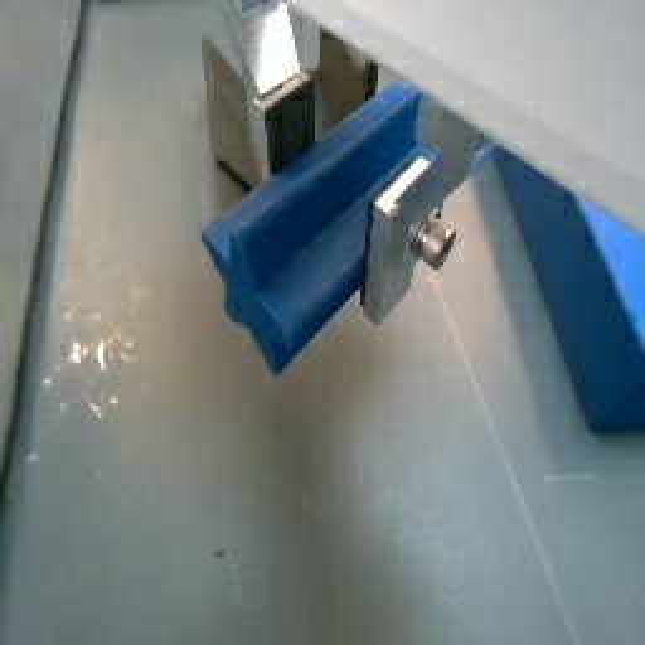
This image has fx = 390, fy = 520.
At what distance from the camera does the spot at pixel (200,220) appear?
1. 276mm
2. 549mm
1
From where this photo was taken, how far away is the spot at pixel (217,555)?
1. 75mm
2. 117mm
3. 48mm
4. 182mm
4
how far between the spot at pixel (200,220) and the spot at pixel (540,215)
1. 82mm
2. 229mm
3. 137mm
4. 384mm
2
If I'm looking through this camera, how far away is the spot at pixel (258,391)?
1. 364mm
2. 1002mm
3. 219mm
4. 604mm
3
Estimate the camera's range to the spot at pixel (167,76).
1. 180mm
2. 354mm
2
